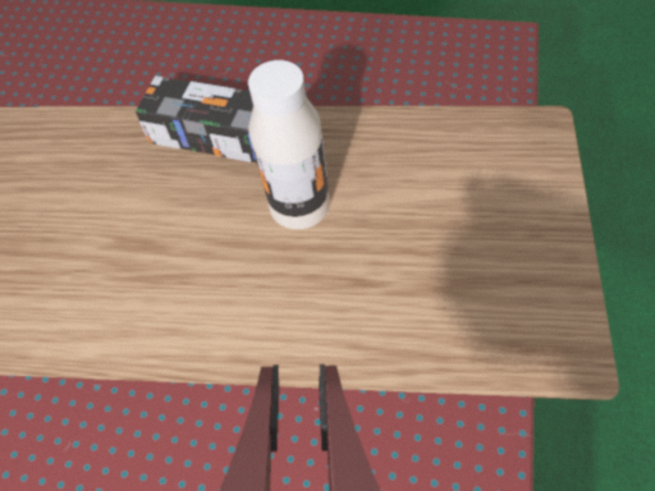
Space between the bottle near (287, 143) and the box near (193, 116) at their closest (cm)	1.2
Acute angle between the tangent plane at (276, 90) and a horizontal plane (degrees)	0
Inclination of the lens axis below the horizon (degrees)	58
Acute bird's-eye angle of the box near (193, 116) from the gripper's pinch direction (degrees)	18
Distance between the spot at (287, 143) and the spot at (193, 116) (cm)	11.7
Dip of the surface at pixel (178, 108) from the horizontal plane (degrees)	0
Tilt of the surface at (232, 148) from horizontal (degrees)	90
